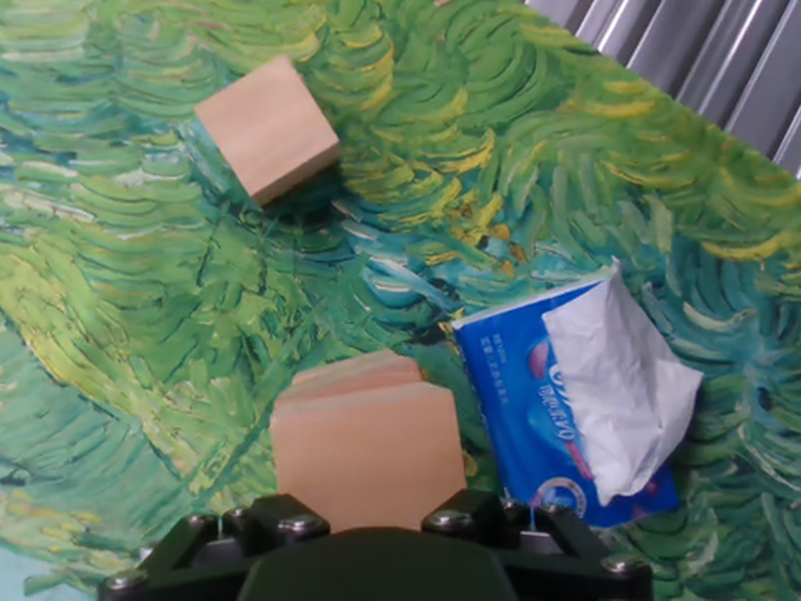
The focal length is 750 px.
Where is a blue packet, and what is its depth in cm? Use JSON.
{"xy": [501, 334], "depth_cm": 44.2}
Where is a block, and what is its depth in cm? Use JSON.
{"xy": [262, 119], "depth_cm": 42.4}
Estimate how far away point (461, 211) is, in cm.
48.8
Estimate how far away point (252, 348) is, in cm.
47.4
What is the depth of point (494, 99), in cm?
49.3
